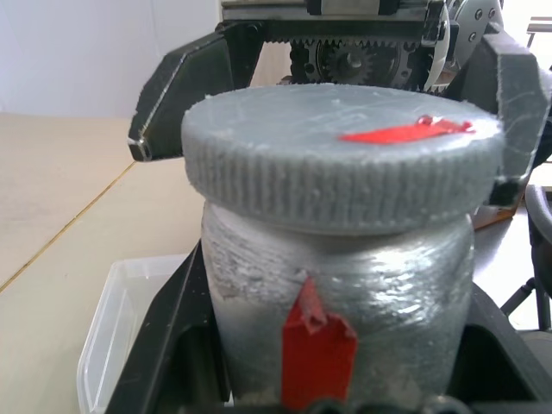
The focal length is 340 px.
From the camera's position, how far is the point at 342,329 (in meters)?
0.06

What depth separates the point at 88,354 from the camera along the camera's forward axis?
16.2 centimetres

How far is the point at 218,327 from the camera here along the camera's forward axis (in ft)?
0.21

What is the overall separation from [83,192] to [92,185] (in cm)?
1.9

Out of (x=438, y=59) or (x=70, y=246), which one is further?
(x=70, y=246)

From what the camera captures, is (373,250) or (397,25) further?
(397,25)

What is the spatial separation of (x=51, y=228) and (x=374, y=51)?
1.143ft

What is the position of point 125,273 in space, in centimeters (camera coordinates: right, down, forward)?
(-9.4, 4.1, 21.2)

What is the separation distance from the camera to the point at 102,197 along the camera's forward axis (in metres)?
0.40

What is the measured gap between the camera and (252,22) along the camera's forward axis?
0.363 ft

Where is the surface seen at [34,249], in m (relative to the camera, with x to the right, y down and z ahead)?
(-0.220, 0.037, 0.307)

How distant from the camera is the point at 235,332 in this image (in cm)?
6.0

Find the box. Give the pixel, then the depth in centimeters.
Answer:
(111, 318), 19.2 centimeters

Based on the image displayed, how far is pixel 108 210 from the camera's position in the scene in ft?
1.22

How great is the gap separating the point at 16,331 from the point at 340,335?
261 mm

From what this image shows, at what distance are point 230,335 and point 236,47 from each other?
89 millimetres

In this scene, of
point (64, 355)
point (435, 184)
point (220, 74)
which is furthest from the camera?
point (64, 355)

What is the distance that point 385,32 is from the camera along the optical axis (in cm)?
10.4
